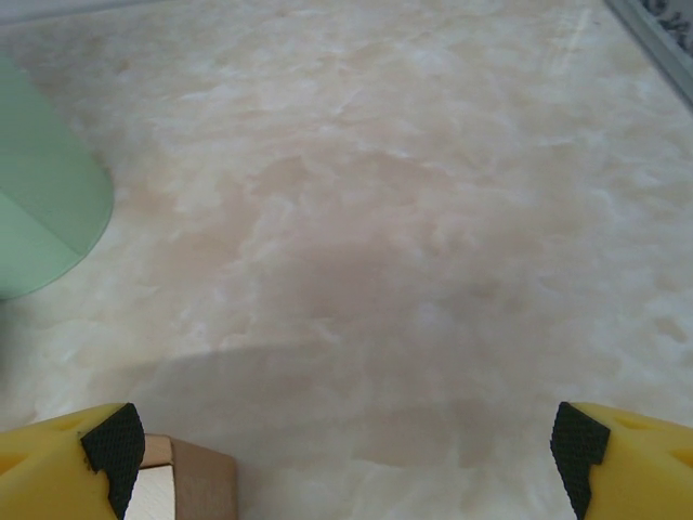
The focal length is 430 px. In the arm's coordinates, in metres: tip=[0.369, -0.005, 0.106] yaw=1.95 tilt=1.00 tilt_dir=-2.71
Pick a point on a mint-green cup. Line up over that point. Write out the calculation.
Mint-green cup: pixel (56, 195)
Going straight down, the gripper lands at: (369, 471)
Offset right in the image ≈ -0.150 m
Offset up in the image ≈ 0.123 m
Image right, in the arm's axes = (cos(yaw), sin(yaw)) = (cos(1.95), sin(1.95)) = (-0.370, 0.929)
Image up, in the arm's axes = (-sin(yaw), cos(yaw)) = (-0.929, -0.370)
Move = offset right · image right + offset up · image up = -0.150 · (-0.370, 0.929) + 0.123 · (-0.929, -0.370) = (-0.059, -0.185) m
New position = tip + move = (0.369, -0.005) + (-0.059, -0.185) = (0.310, -0.190) m
Distance to move = √((-0.059)² + (-0.185)²) = 0.194 m
Already lined up (within 0.02 m)? 0.194 ≥ 0.02, so no
